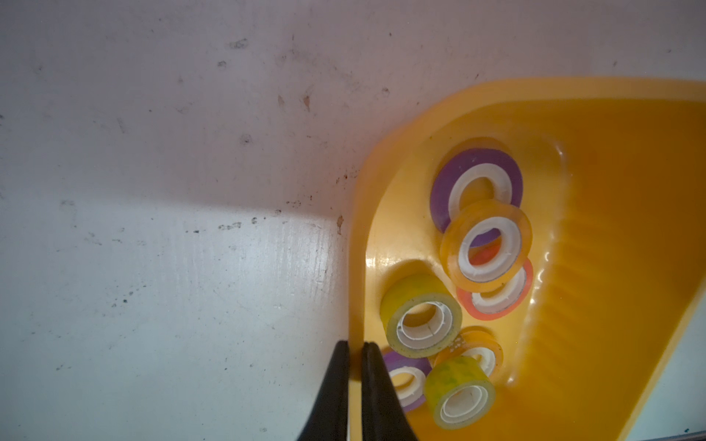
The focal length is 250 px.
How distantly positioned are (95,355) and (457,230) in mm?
225

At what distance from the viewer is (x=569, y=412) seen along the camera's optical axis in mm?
173

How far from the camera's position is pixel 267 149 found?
12.4 cm

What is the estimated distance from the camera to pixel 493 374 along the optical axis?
0.659 ft

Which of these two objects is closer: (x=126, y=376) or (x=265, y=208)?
(x=265, y=208)

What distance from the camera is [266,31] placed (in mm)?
109

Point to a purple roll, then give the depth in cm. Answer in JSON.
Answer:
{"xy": [442, 190], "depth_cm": 14.2}

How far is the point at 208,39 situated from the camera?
0.11 m

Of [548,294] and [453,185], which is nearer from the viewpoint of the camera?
[453,185]

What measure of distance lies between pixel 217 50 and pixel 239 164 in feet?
0.15

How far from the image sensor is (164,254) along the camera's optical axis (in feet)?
0.44

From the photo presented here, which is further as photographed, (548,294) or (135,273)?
(548,294)

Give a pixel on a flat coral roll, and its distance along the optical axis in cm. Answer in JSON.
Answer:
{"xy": [492, 315], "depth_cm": 17.8}

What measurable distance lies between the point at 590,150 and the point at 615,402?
0.470 ft

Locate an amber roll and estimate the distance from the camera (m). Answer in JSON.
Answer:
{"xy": [450, 247], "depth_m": 0.146}

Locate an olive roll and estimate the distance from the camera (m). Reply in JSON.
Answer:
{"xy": [405, 294], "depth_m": 0.152}

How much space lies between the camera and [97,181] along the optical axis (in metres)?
0.12

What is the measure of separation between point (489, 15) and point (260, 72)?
0.11 meters

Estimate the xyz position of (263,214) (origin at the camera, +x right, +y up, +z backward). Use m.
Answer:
(-0.049, 0.002, -0.135)

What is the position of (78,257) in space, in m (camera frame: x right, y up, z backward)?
(-0.142, -0.020, -0.127)

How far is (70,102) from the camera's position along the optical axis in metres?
0.11
